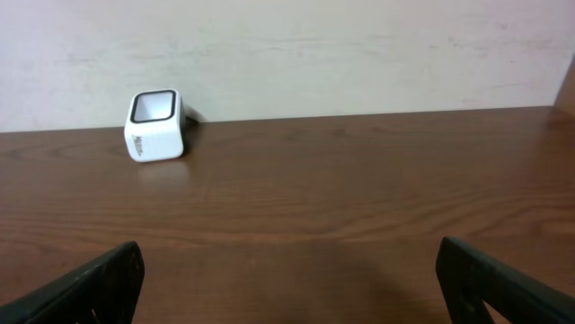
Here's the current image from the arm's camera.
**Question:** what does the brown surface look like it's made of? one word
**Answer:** Wood

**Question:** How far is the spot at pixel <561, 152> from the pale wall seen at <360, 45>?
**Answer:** 35.4 cm.

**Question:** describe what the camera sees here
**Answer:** A brown wood-grain surface with a small white boxy object near a pale wall at the back, and two dark gripper fingers poking in from the bottom corners.

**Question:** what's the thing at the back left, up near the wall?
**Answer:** It's a small white box-like object with rounded edges and a dark-rimmed, grey square face on top.

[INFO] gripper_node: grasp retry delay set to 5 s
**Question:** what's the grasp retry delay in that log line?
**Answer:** 5 s

